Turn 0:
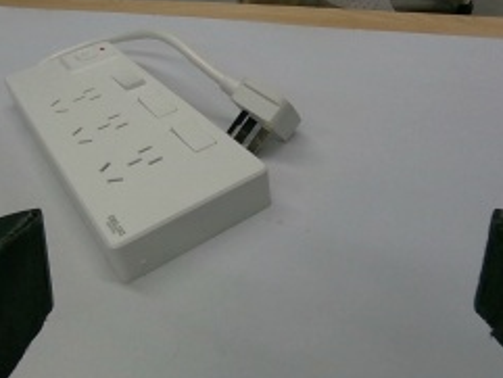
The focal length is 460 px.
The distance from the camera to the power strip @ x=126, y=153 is 24 centimeters.
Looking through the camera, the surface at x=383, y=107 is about 30 centimeters away.
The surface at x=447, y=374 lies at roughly 17 centimeters from the camera.
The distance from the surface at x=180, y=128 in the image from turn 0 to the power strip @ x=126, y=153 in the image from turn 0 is 3 centimeters.
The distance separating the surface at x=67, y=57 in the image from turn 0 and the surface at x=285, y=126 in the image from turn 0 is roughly 19 centimeters.
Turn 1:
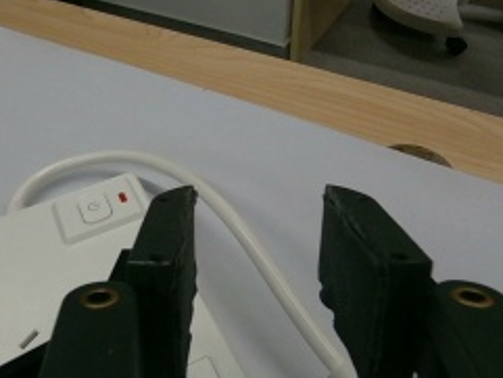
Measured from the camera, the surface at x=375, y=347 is 8 centimeters away.
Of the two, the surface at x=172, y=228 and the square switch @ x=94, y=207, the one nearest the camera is the surface at x=172, y=228.
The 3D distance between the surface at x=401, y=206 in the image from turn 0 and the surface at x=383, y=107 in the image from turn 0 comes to 9 centimeters.
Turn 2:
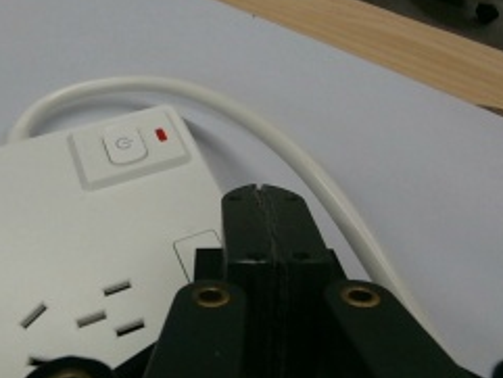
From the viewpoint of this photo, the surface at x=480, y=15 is 152 centimeters away.
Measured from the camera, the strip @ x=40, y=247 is 13 centimeters away.
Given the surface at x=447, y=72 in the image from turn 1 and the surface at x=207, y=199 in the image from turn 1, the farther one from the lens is the surface at x=447, y=72 in the image from turn 1.
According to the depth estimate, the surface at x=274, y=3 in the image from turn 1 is 140 centimeters from the camera.
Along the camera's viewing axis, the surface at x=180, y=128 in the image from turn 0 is 26 centimeters out.
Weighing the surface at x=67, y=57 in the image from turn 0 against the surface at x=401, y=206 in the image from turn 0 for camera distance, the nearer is the surface at x=401, y=206 in the image from turn 0.
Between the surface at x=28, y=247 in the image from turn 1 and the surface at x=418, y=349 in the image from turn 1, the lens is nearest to the surface at x=418, y=349 in the image from turn 1.
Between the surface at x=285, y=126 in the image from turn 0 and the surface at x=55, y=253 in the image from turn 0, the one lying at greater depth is the surface at x=285, y=126 in the image from turn 0.
